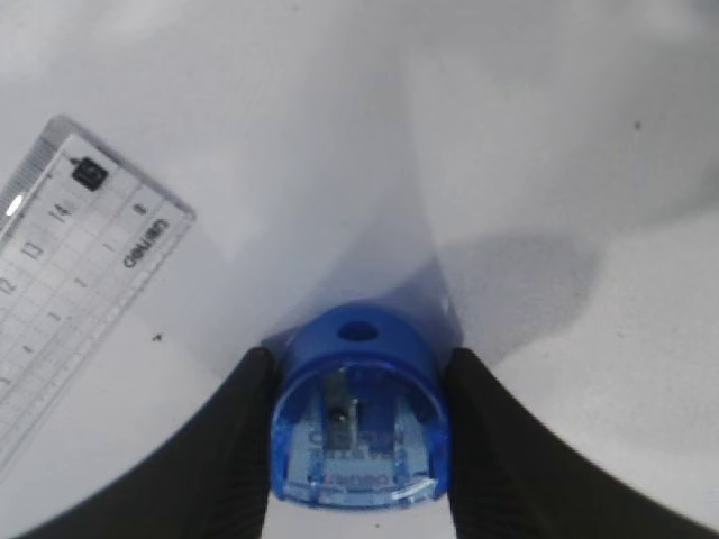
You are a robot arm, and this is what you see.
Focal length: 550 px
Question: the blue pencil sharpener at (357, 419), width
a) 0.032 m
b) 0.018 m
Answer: a)

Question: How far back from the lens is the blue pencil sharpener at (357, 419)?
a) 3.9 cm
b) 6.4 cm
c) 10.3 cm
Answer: c)

